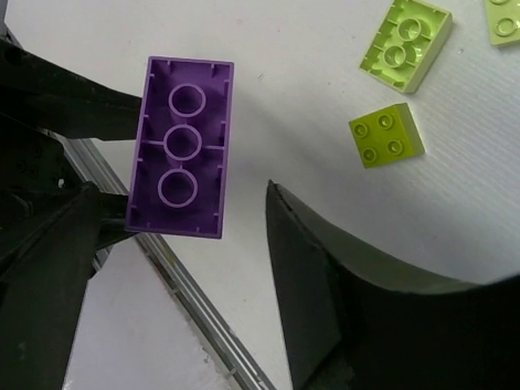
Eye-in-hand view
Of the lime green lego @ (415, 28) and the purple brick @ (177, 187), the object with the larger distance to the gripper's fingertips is the lime green lego.
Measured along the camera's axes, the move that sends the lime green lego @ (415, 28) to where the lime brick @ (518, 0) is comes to 3.1 centimetres to the right, 0.3 centimetres up and 3.7 centimetres back.
